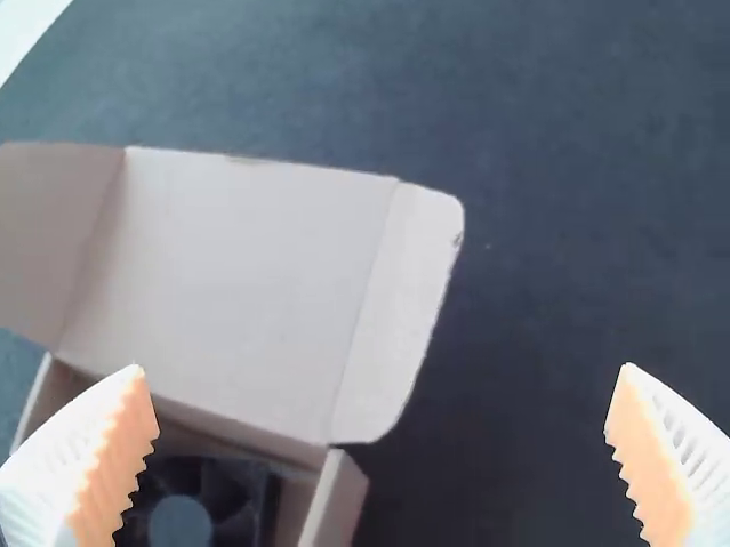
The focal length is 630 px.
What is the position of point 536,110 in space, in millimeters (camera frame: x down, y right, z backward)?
(-128, 133, -460)

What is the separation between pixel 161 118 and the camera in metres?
0.514

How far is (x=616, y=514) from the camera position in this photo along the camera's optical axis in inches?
11.90

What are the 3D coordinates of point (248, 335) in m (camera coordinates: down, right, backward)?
(0.028, -0.053, -0.283)

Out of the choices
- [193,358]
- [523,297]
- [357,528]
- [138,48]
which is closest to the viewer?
[193,358]

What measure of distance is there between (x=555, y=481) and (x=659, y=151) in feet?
0.866

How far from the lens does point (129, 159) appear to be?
13.16 inches

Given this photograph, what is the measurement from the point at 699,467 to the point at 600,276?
0.302m

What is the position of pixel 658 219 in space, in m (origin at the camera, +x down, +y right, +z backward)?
(-0.038, 0.204, -0.395)

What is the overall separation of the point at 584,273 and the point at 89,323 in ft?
0.977

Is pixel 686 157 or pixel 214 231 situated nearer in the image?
pixel 214 231

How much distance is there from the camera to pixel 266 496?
0.316 meters

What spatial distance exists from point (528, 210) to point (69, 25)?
2.000 ft

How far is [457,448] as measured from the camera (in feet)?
1.109

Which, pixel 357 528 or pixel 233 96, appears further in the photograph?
pixel 233 96

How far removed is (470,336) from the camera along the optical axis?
37.2 cm

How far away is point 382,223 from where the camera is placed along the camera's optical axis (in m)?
0.286

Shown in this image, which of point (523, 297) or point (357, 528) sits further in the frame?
point (523, 297)

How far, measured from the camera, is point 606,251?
389 mm

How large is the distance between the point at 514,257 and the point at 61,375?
0.288 meters

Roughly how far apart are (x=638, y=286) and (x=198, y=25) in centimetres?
48.7

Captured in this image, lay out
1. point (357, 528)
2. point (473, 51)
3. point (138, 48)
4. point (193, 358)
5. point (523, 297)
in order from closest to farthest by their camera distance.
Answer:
point (193, 358)
point (357, 528)
point (523, 297)
point (473, 51)
point (138, 48)

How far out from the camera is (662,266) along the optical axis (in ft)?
1.235
